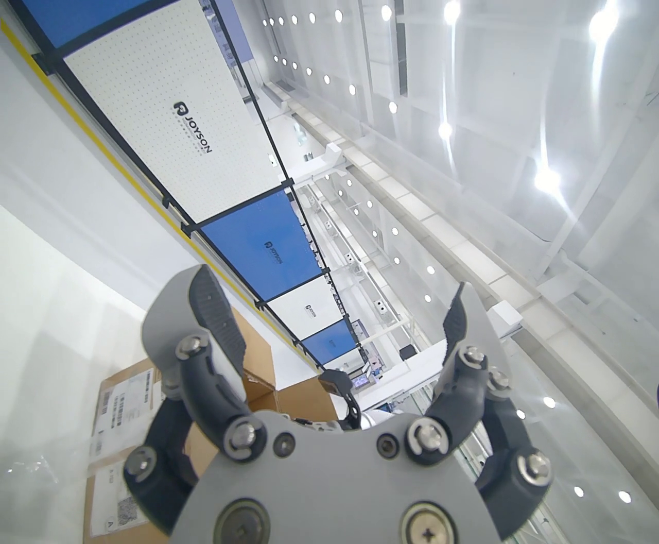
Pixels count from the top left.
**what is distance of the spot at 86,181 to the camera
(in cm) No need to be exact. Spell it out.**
one hundred thirty-seven centimetres

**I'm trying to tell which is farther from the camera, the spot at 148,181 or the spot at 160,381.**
the spot at 148,181

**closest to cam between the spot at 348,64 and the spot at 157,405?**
the spot at 157,405

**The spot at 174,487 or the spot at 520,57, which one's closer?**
the spot at 174,487

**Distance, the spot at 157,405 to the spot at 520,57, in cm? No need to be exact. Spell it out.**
five hundred fifty-five centimetres

